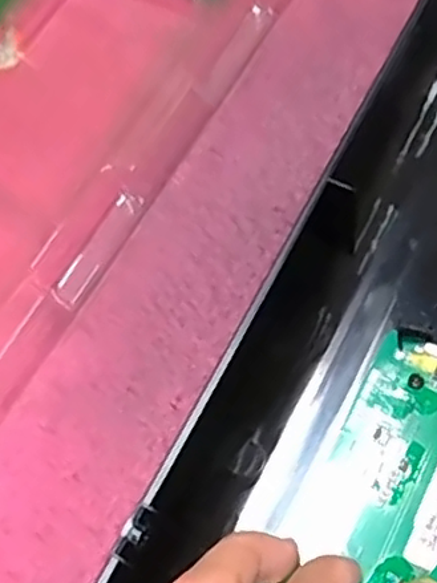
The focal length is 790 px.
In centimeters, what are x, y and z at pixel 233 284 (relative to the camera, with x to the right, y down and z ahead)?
(0.6, -0.2, 28.3)

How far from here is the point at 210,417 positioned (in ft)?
0.824

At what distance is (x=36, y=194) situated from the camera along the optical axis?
1.017 ft

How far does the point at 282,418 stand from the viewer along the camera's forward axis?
0.250 metres

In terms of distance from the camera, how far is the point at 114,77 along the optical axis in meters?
0.330

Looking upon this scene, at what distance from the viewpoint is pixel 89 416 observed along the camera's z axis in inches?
10.47

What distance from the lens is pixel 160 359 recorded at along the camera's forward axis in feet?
0.897

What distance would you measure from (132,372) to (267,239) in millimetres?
70

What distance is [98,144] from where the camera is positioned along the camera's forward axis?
0.316 metres

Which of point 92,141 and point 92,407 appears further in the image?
point 92,141

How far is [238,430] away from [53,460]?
0.062 m

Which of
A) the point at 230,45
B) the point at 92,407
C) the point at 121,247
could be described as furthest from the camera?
the point at 230,45

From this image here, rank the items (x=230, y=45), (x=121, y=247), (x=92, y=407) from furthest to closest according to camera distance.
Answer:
(x=230, y=45) > (x=121, y=247) > (x=92, y=407)

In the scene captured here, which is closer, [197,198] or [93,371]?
[93,371]

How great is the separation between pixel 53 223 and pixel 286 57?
0.374ft

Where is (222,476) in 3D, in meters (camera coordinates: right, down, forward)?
(0.001, 0.058, 0.244)

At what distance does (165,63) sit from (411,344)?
0.510 ft

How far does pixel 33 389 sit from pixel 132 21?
16.1cm

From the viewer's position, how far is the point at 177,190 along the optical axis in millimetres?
304

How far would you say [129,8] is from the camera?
13.62 inches

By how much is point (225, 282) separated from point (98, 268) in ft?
0.150

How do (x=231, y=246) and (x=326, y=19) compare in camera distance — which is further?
(x=326, y=19)

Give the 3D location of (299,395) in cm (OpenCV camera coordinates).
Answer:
(2.6, 3.4, 25.3)
